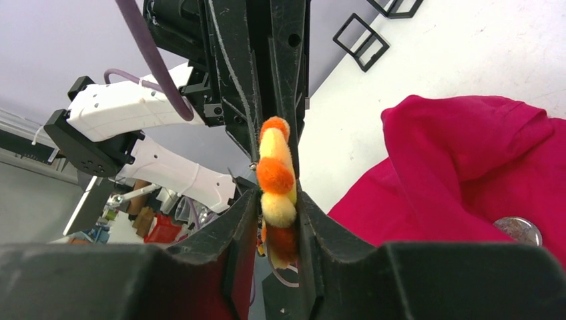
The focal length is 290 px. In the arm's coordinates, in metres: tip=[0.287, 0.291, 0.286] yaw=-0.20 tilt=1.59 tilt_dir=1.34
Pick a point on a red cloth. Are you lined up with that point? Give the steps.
Red cloth: at (472, 170)
Spot straight below the gripper: (504, 295)
Gap right in the image ≈ 0.039 m (measured in the arm's xy plane; from this camera angle, the point appears left of the landing spot)
Gap up in the image ≈ 0.110 m
Image right, in the arm's axes = (cos(yaw), sin(yaw)) = (cos(-0.20), sin(-0.20)) = (0.980, -0.199)
Image up, in the arm's axes = (-sin(yaw), cos(yaw)) = (0.199, 0.980)
Move = gap right · image right + gap up · image up = 0.039 · (0.980, -0.199) + 0.110 · (0.199, 0.980) = (0.060, 0.100) m
Target = tip + move = (0.287, 0.291) + (0.060, 0.100) = (0.347, 0.391) m
Distance to move = √(0.060² + 0.100²) = 0.117 m
Lined up (within 0.02 m)? 0.117 ≥ 0.02, so no
